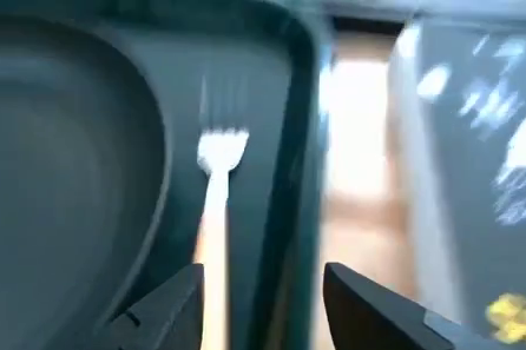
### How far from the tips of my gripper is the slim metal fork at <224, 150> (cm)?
9.7 cm

